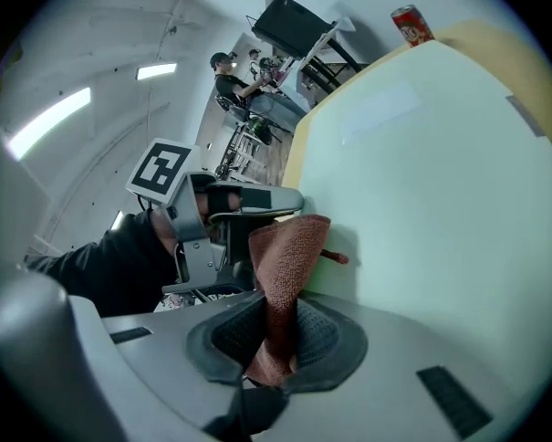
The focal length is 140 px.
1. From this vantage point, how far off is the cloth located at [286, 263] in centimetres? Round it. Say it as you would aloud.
ten centimetres
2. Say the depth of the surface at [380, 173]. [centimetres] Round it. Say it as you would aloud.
nine centimetres
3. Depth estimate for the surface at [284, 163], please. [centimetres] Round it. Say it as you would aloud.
two hundred thirty centimetres
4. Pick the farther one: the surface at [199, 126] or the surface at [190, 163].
the surface at [199, 126]
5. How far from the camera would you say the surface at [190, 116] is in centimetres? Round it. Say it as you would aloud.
three hundred thirty-nine centimetres
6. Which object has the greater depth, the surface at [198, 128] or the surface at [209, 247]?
the surface at [198, 128]
